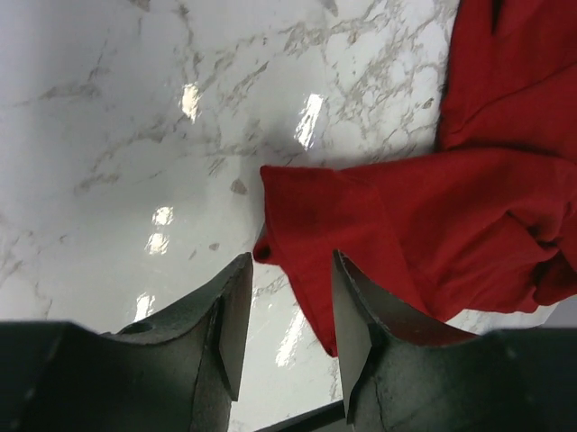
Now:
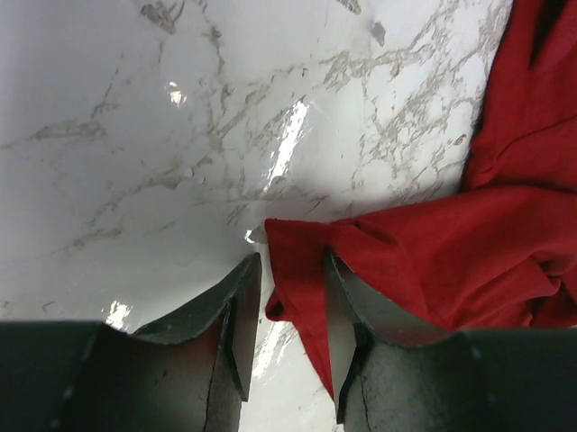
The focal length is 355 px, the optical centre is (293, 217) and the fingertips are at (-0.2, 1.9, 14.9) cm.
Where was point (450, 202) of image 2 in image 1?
[428, 161]
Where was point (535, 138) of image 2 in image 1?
[506, 101]
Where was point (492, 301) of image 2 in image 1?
[477, 261]
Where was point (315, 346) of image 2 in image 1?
[304, 293]
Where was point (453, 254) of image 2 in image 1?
[430, 211]
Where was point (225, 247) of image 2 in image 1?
[209, 195]
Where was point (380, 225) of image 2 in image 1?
[360, 182]
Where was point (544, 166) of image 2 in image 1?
[522, 130]
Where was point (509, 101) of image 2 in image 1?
[474, 65]
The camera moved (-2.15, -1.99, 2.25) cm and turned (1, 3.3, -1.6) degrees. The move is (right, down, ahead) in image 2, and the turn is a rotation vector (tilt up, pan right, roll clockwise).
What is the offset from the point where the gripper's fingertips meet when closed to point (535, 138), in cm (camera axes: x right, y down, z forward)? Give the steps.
Same point in image 1: (506, 101)
Lens distortion: small
With the camera's turn undone = (506, 101) rotated by (-1, -3.3, 1.6) degrees = (481, 117)
Shift in x = 481 - 535 = -54 px
Pixels from centre = 481 - 293 = 188 px
Depth = (focal length × move right - pixels from centre × move ahead) / shift = (355 × (-2.15) - 188 × 2.25) / (-54) = (-763.25 - 423) / (-54) = -1186.25 / (-54) = 22.0 cm
Right of the camera ≈ 15.2 cm
Down from the camera ≈ -5.0 cm
From the fingertips = (right, down, depth) - fingertips = (15.2, -5.0, 22.0) - (-0.2, 1.9, 14.9) = (15.4, -6.9, 7.1) cm
If I closed now, would that point be between the fingertips? no
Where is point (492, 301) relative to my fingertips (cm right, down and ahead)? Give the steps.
Same point in image 1: (477, 261)
Lens distortion: small
With the camera's turn undone = (477, 261) rotated by (-1, -3.3, 1.6) degrees = (451, 271)
Shift in x = 451 - 492 = -41 px
Pixels from centre = 451 - 293 = 158 px
Depth = (focal length × move right - pixels from centre × move ahead) / shift = (355 × (-2.15) - 158 × 2.25) / (-41) = (-763.25 - 355.5) / (-41) = -1118.75 / (-41) = 27.3 cm
Right of the camera ≈ 15.5 cm
Down from the camera ≈ 6.5 cm
From the fingertips = (right, down, depth) - fingertips = (15.5, 6.5, 27.3) - (-0.2, 1.9, 14.9) = (15.7, 4.6, 12.4) cm
If I closed now, would that point be between the fingertips? no
